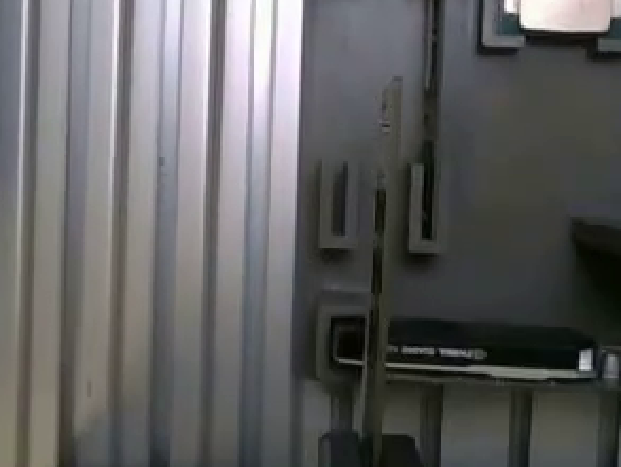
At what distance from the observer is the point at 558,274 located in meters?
0.35

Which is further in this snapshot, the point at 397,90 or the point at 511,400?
the point at 511,400

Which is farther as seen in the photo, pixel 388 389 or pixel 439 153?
pixel 388 389

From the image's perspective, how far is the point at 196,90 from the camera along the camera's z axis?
360 millimetres

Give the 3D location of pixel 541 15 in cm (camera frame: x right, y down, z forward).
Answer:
(9.3, -8.8, 33.5)

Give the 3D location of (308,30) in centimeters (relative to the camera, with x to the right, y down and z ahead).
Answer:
(-0.1, -8.5, 34.9)

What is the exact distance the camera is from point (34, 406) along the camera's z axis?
1.202 ft

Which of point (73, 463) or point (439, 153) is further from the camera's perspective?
point (73, 463)

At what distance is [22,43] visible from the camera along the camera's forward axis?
1.173 feet

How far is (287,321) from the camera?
0.36 metres

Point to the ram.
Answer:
(376, 253)

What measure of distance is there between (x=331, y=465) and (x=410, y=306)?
22.5 cm

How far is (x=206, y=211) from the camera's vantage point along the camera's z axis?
363 millimetres

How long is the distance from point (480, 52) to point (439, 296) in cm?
10.4

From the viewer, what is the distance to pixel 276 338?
36.6 cm

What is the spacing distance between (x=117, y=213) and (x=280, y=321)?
85 mm

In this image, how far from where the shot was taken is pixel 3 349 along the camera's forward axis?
1.197 ft

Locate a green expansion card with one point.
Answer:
(477, 349)

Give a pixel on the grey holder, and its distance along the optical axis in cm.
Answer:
[537,170], 35.2 cm

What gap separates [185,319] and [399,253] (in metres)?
0.10
